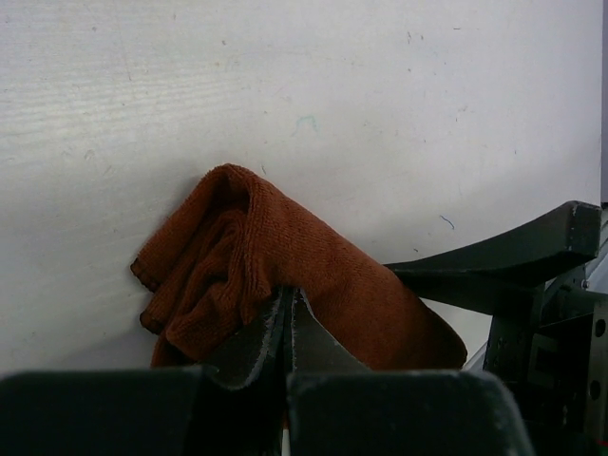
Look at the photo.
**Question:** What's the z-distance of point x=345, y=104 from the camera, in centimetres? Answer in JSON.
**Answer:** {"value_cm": 20.7}

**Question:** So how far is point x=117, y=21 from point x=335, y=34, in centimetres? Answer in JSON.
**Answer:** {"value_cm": 11.1}

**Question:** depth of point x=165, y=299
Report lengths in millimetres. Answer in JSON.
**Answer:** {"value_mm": 142}

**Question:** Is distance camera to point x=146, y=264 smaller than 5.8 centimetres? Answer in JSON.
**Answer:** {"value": false}

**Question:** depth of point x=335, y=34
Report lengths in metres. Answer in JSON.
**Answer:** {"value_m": 0.198}

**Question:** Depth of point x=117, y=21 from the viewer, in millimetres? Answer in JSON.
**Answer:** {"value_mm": 132}

